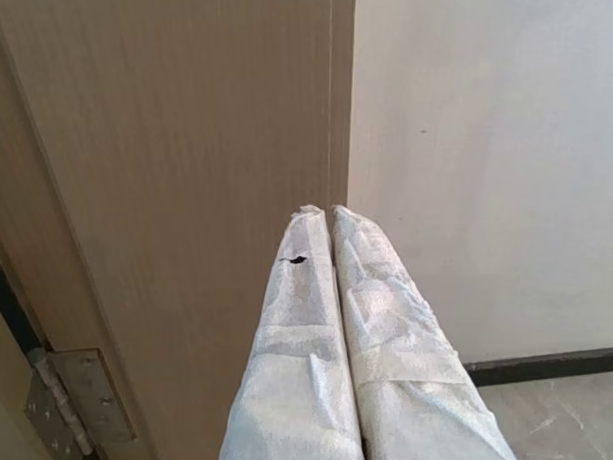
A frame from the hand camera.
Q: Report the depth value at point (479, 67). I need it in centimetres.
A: Depth: 55.5 centimetres.
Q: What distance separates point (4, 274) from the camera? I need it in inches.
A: I'd say 18.0 inches.
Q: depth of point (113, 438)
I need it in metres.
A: It's 0.601 metres away.
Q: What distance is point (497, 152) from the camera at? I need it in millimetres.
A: About 620 millimetres.
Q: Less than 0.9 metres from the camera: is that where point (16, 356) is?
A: yes
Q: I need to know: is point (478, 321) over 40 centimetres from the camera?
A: yes
